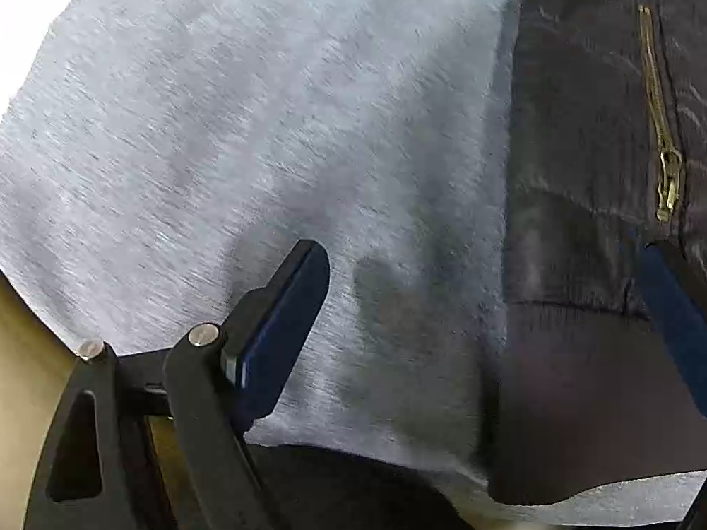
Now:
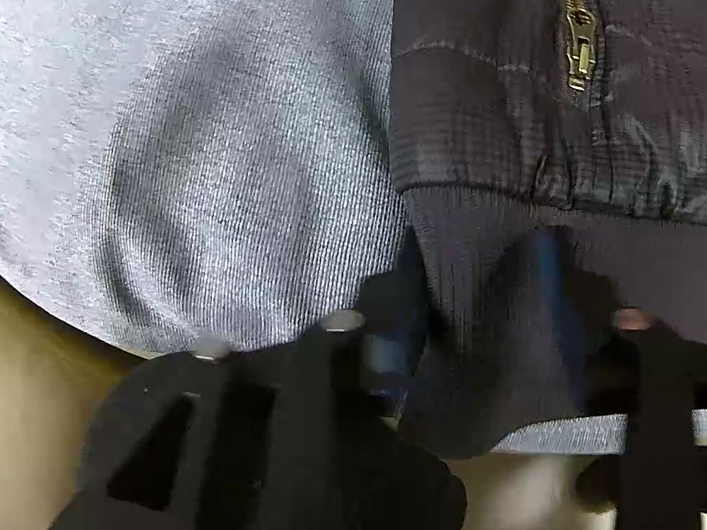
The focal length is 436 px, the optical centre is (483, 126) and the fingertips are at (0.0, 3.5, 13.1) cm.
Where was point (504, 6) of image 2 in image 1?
[602, 146]
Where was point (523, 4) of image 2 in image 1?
[619, 141]
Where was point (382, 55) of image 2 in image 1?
[493, 202]
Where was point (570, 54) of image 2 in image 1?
[660, 190]
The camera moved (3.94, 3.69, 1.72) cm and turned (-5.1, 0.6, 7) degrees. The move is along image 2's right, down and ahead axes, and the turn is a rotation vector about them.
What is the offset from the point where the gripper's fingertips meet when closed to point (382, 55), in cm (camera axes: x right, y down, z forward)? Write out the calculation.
In image 1: (493, 202)
Lens distortion: small
With the camera's turn undone = (493, 202) rotated by (5.1, -0.6, -7) degrees = (495, 161)
Disparity in x = 495 - 382 = 113 px
Pixels from centre = 495 - 483 = 12 px
Depth = (focal length × move right - pixels from centre × move ahead) / disparity = (436 × 3.94 - 12 × 1.72) / 113 = (1717.84 - 20.64) / 113 = 1697.2 / 113 = 15.0 cm
Right of the camera = (x - centre x) × depth / focal length = (382 - 483) × 15.0 / 436 = -3.5 cm
Down from the camera = (y - centre y) × depth / focal length = (55 - 126) × 15.0 / 436 = -2.4 cm
Offset = (right, down, depth) - fingertips = (-3.5, -2.4, 15.0) - (0.0, 3.5, 13.1) = (-3.5, -5.9, 1.9) cm
Would closing now pinch that exact spot? no
